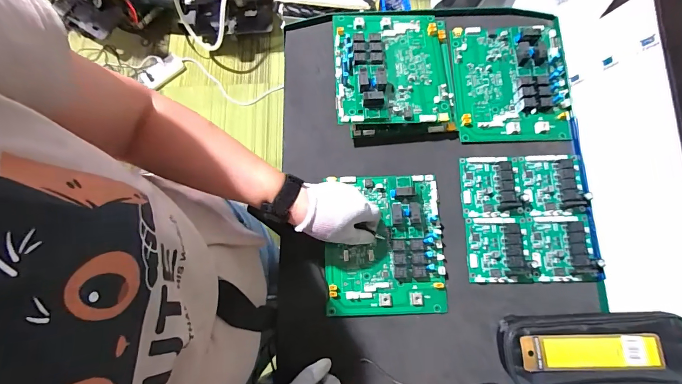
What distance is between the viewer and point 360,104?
0.503 metres

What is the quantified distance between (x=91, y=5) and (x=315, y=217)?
165.1 cm

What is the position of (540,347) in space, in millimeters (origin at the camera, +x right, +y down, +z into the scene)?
(253, 198, 431)

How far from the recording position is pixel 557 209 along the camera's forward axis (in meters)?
0.501

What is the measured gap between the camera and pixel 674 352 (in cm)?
41.6

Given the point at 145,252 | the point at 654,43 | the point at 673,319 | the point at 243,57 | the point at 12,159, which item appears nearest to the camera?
the point at 12,159

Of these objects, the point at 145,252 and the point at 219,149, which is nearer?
the point at 145,252

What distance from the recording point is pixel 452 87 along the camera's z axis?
545mm

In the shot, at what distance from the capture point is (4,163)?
17.1 centimetres

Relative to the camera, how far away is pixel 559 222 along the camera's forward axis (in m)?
0.499

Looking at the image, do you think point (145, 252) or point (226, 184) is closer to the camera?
point (145, 252)

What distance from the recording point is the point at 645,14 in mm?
736

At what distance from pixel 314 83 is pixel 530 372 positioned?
51.6 cm

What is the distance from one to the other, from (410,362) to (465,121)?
36.6 centimetres

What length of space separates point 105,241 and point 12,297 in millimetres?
48

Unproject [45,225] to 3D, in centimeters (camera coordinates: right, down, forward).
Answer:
(-15.6, 1.8, 17.8)

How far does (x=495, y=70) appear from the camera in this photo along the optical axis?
55.7 centimetres

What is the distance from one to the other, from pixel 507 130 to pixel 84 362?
0.567m

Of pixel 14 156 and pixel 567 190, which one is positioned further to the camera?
pixel 567 190

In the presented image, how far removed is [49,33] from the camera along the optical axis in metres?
0.241

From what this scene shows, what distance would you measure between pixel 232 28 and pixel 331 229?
1.320 meters

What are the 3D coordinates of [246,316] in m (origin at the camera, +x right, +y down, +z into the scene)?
(-0.105, 0.139, 0.377)

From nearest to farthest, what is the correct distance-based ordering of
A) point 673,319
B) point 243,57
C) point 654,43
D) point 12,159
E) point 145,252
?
point 12,159 → point 145,252 → point 673,319 → point 654,43 → point 243,57
